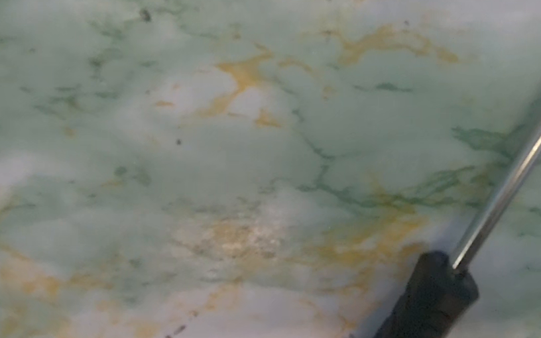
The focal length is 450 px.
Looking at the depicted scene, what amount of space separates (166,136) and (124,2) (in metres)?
0.03

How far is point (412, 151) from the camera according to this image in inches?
3.86

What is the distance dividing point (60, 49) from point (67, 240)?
0.04 meters

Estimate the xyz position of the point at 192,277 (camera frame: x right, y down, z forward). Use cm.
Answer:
(-1.7, 2.5, 12.3)

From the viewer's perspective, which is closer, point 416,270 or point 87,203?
point 416,270

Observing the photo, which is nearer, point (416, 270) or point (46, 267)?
point (416, 270)

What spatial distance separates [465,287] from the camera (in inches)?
3.69

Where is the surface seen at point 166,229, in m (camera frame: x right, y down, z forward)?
(-0.023, 0.014, 0.120)

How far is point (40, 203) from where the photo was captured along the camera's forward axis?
0.414 ft

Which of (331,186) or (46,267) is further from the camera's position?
(46,267)

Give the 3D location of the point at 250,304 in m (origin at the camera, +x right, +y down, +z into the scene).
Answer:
(-0.003, 0.033, 0.122)

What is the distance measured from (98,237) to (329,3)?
3.06 inches

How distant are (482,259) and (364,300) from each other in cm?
3.2

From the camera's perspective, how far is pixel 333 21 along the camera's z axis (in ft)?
0.31

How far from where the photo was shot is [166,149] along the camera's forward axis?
11.4 centimetres

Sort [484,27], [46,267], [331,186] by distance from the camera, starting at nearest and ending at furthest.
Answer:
[484,27], [331,186], [46,267]

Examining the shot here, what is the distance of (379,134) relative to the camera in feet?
0.33

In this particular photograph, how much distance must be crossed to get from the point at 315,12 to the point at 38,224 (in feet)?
0.27

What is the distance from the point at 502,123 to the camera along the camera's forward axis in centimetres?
9.0

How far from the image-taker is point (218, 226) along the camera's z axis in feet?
0.38

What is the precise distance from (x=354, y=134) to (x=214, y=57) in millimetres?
34

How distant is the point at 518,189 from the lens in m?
0.09

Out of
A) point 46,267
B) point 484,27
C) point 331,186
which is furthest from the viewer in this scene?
point 46,267
